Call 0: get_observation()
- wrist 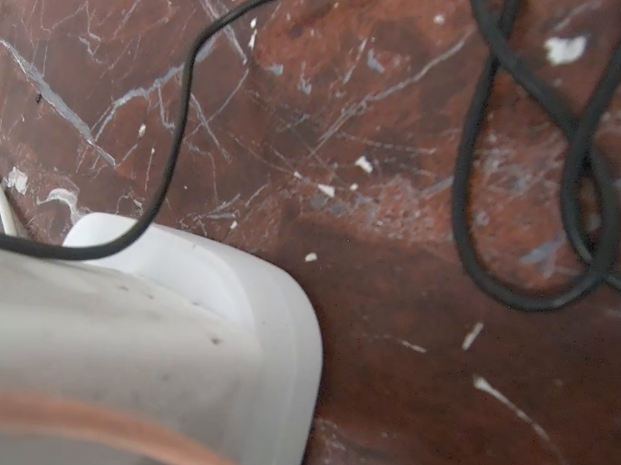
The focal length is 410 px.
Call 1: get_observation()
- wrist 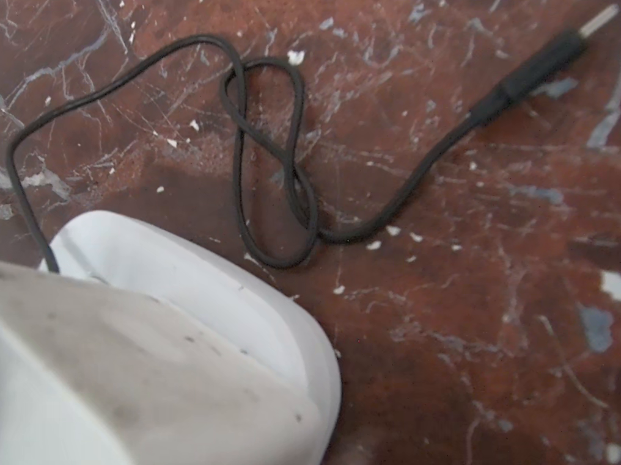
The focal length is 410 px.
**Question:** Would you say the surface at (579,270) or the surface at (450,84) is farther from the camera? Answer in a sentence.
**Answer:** Comparing how far the surface at (579,270) and the surface at (450,84) are from the camera, the farther is the surface at (450,84).

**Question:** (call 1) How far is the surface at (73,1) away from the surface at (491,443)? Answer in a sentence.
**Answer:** distance from the surface at (73,1) to the surface at (491,443) is roughly 24.7 centimeters

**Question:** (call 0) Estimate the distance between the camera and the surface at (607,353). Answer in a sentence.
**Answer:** The camera's distance to the surface at (607,353) comes out to 7.9 centimeters.

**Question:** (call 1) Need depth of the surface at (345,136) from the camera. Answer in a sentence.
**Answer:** The depth at the surface at (345,136) is 12.9 centimeters.

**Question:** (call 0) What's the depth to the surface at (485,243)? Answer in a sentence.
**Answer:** From the lens, the surface at (485,243) is about 9.3 centimeters away.

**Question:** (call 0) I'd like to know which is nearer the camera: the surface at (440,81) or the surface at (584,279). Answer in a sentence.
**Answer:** When the surface at (440,81) and the surface at (584,279) are compared by distance to the camera, the closer is the surface at (584,279).

